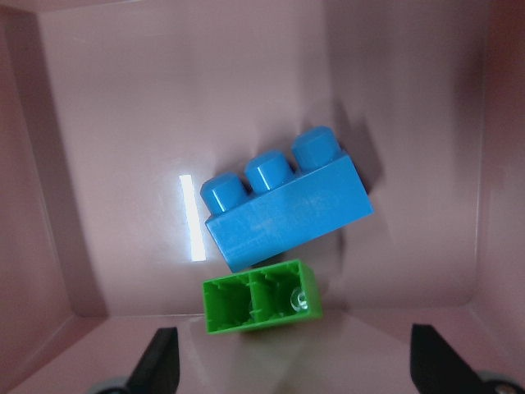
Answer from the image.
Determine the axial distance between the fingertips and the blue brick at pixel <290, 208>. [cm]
7.4

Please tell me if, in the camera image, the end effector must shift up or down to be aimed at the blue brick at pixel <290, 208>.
up

